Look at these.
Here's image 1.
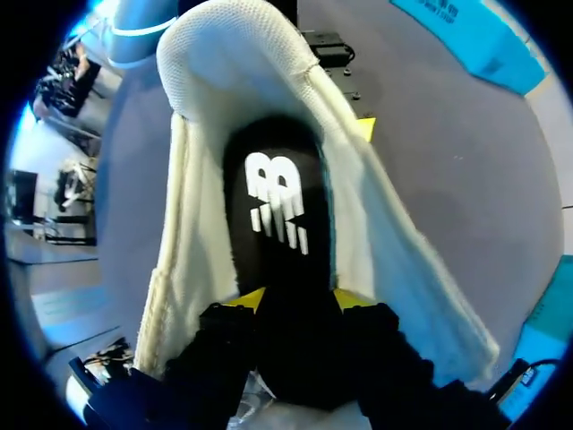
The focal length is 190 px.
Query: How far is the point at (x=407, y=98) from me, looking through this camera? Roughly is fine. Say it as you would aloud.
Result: thirteen centimetres
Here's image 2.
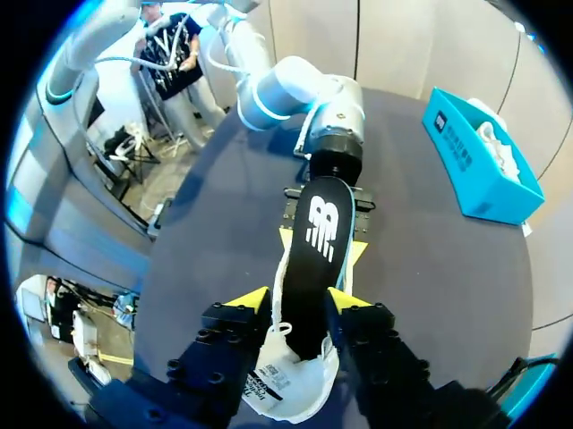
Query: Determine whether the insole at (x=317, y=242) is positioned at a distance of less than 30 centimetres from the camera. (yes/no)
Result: yes
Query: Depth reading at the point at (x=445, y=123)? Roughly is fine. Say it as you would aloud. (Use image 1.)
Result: thirteen centimetres
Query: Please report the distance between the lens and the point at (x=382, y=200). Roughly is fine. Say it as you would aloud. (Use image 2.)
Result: thirty-two centimetres
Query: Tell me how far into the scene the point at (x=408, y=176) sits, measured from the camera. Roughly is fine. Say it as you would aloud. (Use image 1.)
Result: thirteen centimetres
